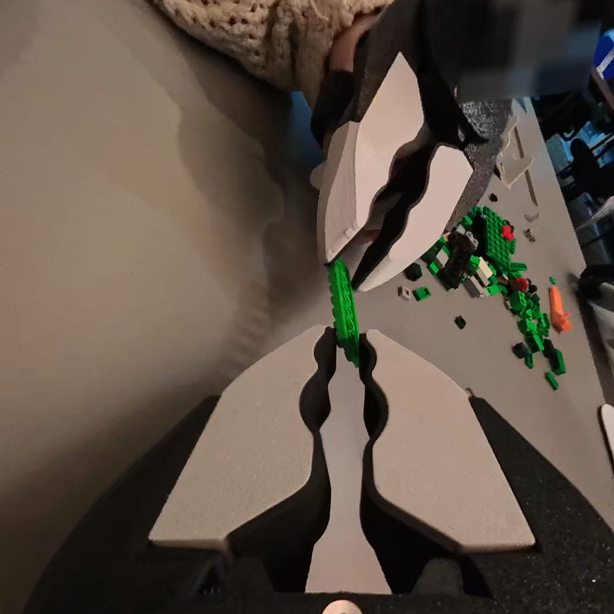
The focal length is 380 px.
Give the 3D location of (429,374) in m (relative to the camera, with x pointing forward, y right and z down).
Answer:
(0.098, 0.034, 0.019)

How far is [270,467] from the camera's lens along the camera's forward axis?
2.87 inches

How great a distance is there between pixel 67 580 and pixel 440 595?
0.055 metres

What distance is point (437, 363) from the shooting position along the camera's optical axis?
23.9 cm

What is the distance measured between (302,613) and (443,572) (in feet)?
0.073

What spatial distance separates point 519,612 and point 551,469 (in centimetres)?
3.1

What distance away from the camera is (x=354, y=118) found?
16.4cm

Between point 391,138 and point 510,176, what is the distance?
19.28 inches

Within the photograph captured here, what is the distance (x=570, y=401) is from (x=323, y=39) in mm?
345

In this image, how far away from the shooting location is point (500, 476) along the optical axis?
66mm

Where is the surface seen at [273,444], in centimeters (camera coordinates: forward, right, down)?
(7.8, -0.6, 3.0)

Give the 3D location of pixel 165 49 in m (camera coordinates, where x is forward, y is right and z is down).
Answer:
(0.243, -0.074, -0.137)

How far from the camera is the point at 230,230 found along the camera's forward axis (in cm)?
20.0

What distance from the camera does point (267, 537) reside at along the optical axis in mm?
62

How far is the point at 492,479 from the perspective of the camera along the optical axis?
6.6 cm

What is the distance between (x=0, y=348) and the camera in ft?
0.407

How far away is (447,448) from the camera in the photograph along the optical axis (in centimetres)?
7.4
